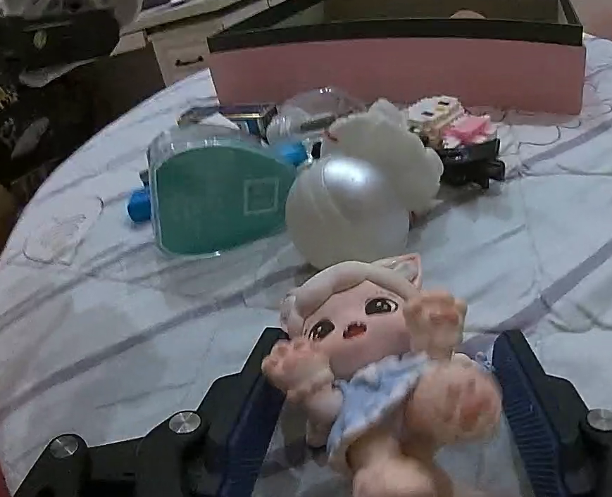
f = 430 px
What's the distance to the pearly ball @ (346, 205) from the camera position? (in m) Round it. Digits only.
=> 0.14
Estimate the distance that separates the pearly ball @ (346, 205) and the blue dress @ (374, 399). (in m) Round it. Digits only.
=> 0.07
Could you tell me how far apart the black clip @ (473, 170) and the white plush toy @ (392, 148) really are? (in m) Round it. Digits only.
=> 0.05
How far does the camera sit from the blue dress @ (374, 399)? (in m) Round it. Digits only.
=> 0.08
